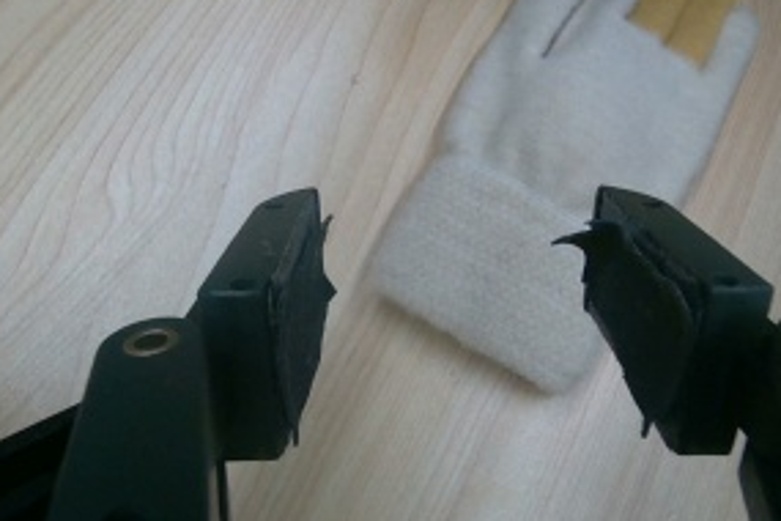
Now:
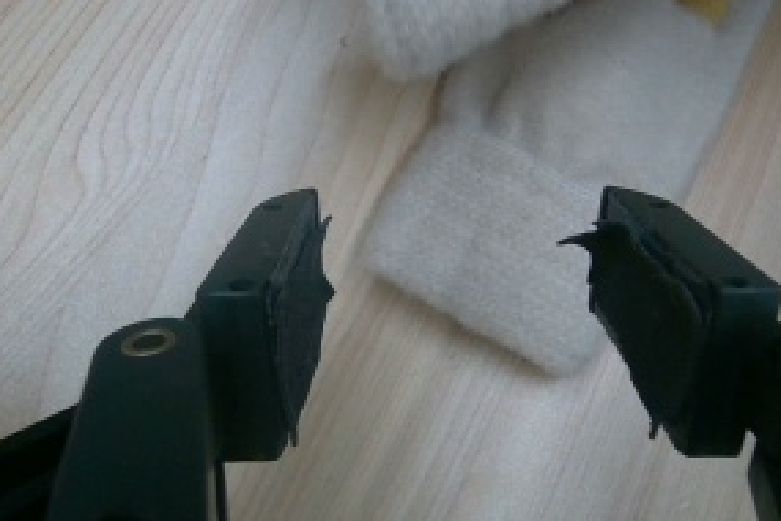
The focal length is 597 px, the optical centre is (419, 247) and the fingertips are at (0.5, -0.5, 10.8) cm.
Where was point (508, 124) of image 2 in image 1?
[505, 157]
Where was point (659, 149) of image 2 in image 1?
[647, 180]
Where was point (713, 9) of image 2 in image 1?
[699, 51]
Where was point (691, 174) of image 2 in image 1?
[678, 204]
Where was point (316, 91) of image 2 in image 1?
[328, 125]
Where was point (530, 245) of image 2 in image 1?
[525, 269]
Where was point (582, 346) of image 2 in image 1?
[574, 365]
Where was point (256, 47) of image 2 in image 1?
[273, 84]
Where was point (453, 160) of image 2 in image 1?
[454, 190]
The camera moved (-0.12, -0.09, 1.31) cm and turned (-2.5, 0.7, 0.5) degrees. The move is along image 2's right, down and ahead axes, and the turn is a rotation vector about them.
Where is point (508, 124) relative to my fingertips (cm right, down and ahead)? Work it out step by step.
Same point in image 1: (505, 157)
Lens distortion: small, but the shift is too small to rely on once the turn is undone
Depth by eye ~ 18.0 cm
Right of the camera = (x - centre x) * depth / focal length = (508 - 419) * 18.0 / 597 = 2.7 cm
Down from the camera = (y - centre y) * depth / focal length = (124 - 247) * 18.0 / 597 = -3.7 cm
From the fingertips = (right, down, depth) - fingertips = (2.7, -3.7, 18.0) - (0.5, -0.5, 10.8) = (2.2, -3.2, 7.2) cm
Would the fingertips close on that exact spot? no
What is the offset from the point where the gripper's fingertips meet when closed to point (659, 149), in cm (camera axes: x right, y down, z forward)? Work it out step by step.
Same point in image 1: (647, 180)
Lens distortion: small, but the shift is too small to rely on once the turn is undone
Depth by eye ~ 18.6 cm
Right of the camera = (x - centre x) * depth / focal length = (659 - 419) * 18.6 / 597 = 7.5 cm
Down from the camera = (y - centre y) * depth / focal length = (149 - 247) * 18.6 / 597 = -3.1 cm
From the fingertips = (right, down, depth) - fingertips = (7.5, -3.1, 18.6) - (0.5, -0.5, 10.8) = (7.0, -2.6, 7.8) cm
Would the fingertips close on that exact spot? no
